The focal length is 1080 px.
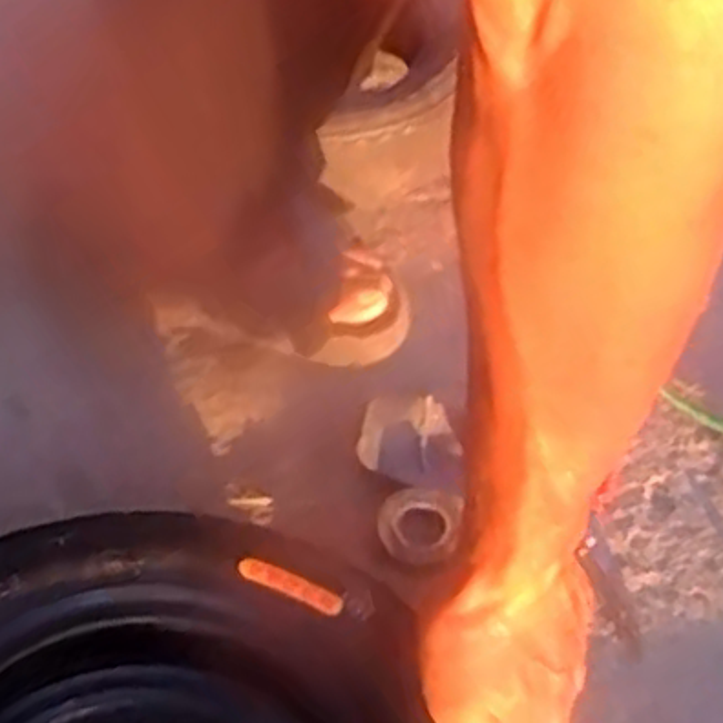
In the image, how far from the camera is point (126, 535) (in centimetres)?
54.2

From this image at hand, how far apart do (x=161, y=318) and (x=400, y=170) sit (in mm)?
227

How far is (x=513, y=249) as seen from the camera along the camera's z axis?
0.32m

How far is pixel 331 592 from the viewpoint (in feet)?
1.72

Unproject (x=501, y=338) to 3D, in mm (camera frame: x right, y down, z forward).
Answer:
(44, -7, 342)

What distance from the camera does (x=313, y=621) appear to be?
0.52 metres

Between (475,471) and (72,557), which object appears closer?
(475,471)

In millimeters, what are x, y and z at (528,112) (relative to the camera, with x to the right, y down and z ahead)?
(44, -65, 290)

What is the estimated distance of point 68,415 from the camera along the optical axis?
2.422 feet

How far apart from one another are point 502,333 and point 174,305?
1.607ft

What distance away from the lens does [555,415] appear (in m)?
0.35

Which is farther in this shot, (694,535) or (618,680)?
(694,535)

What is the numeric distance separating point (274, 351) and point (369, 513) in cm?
15.1

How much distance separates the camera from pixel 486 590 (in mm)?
435

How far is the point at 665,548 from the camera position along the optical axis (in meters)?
0.71

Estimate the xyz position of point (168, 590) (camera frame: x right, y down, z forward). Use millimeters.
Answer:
(-94, 112, 519)

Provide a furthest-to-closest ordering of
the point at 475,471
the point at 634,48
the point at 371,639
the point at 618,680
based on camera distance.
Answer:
the point at 618,680 → the point at 371,639 → the point at 475,471 → the point at 634,48

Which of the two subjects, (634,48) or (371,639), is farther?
(371,639)

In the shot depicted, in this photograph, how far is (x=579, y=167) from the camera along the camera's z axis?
28.3cm

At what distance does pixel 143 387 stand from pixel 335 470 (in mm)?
147

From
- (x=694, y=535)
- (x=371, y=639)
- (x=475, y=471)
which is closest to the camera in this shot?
(x=475, y=471)

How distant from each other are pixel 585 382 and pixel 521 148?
0.265 feet

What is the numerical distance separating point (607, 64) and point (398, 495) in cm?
46.0
